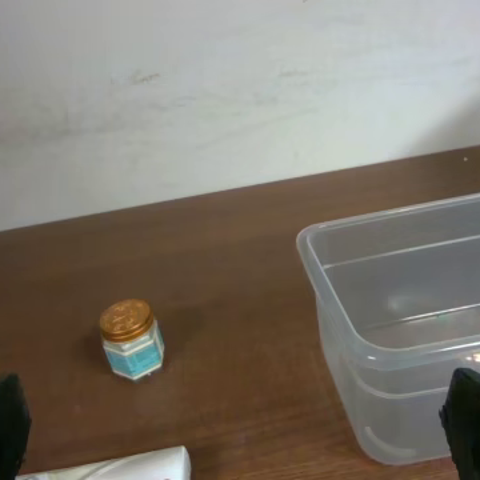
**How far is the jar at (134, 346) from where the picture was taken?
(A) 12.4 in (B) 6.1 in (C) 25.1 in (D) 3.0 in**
A

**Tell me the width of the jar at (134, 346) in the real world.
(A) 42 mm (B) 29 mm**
A

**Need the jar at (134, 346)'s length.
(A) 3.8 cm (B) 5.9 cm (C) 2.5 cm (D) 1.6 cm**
B

